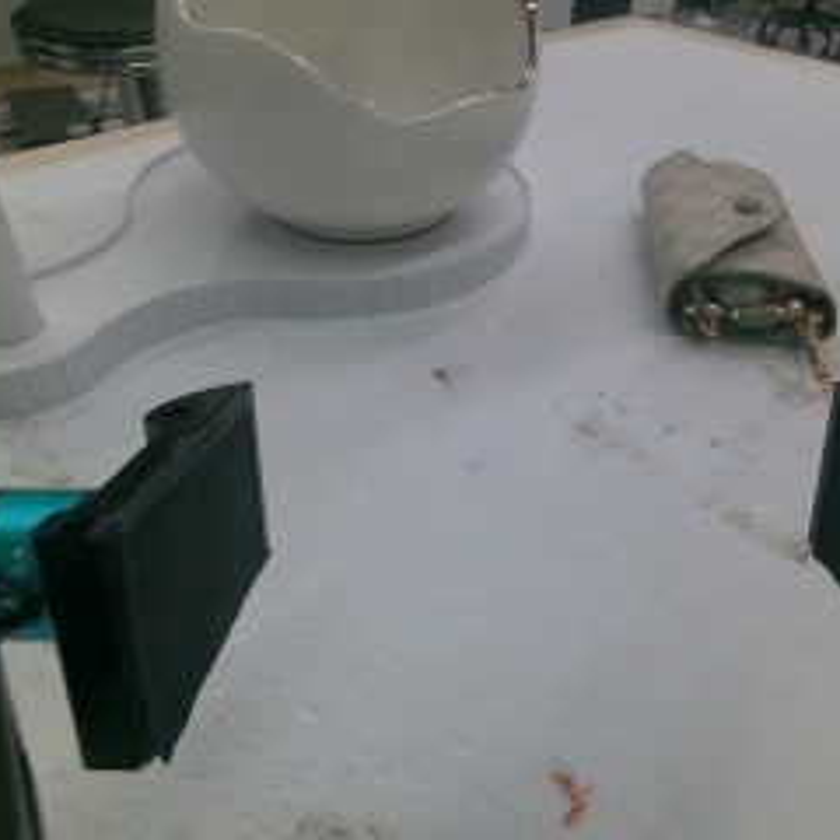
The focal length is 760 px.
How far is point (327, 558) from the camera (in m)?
0.187
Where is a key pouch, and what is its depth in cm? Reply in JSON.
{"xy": [733, 260], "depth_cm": 26.6}
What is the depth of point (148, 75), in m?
1.082
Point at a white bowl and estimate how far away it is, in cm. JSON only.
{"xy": [351, 103], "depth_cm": 22.7}
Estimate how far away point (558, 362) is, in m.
0.259
